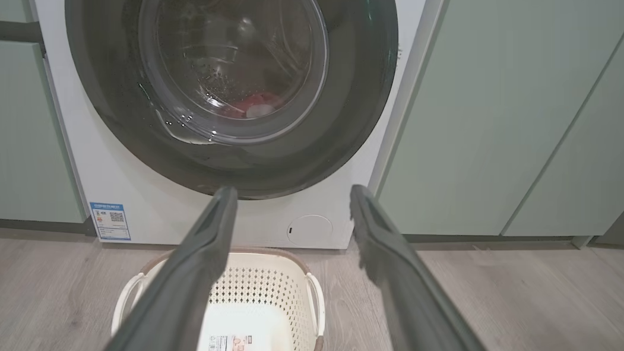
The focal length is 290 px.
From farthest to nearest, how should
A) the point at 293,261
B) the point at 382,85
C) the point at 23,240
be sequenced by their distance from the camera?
the point at 23,240
the point at 293,261
the point at 382,85

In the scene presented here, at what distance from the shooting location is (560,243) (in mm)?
1025

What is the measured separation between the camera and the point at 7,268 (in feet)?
2.045

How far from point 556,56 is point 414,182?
14.80 inches

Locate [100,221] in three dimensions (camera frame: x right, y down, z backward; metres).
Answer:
(-0.479, 0.104, -0.638)

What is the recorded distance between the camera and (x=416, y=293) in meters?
0.065

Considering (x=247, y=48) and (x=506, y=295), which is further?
(x=506, y=295)

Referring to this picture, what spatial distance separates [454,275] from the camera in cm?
82.2

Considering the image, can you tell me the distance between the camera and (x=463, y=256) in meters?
0.894

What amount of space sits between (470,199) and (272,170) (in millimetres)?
523

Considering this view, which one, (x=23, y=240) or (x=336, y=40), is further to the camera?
(x=23, y=240)

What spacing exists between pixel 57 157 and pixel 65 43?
0.775 ft

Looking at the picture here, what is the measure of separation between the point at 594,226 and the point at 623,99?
1.514ft

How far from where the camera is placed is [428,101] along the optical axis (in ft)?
1.883

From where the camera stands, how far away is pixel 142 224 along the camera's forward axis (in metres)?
0.658

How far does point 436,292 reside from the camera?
0.065 metres

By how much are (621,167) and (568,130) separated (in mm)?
273

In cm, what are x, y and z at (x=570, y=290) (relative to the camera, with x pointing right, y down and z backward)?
(73.7, 32.9, -83.7)

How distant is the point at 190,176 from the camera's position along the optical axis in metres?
0.555

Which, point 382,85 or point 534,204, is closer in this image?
point 382,85

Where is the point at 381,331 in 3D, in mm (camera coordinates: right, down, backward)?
(147, 331, -638)

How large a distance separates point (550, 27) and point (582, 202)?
577 millimetres

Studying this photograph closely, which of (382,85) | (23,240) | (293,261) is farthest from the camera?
(23,240)
